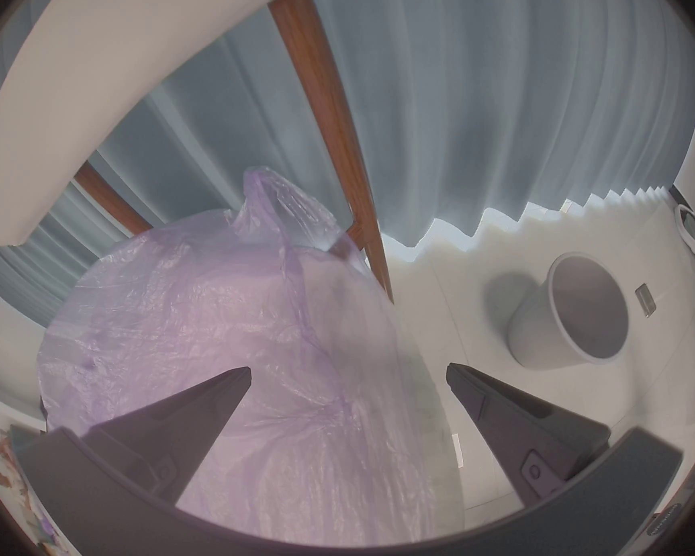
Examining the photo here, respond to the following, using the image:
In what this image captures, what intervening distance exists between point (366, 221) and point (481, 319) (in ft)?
1.646

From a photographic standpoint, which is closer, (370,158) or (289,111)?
(289,111)

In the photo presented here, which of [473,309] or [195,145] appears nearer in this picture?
[195,145]

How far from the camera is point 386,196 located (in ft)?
1.546

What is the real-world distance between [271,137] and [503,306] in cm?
70.9

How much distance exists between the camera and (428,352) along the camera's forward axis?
506 millimetres

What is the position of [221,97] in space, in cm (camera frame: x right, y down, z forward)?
(-20.2, -28.8, 22.7)

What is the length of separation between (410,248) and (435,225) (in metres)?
0.145

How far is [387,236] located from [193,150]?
0.523 meters

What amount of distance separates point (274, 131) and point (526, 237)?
33.63 inches

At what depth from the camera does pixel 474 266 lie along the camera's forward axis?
60.2 centimetres

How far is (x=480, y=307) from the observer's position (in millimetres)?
531

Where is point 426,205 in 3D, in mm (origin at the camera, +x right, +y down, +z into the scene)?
(206, -189, 503)

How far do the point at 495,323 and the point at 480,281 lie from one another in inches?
5.47

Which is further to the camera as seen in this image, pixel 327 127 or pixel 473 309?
pixel 473 309

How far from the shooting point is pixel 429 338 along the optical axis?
52.3cm

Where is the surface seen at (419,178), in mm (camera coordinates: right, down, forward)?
(152, -207, 395)

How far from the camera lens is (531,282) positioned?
52.7 cm

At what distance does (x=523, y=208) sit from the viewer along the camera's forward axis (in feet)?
1.679

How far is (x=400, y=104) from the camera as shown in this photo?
0.885ft

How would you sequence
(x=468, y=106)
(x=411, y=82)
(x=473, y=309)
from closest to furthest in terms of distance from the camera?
(x=411, y=82)
(x=468, y=106)
(x=473, y=309)

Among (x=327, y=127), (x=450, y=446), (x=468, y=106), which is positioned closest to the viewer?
(x=327, y=127)

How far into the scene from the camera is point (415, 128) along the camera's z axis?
11.80 inches
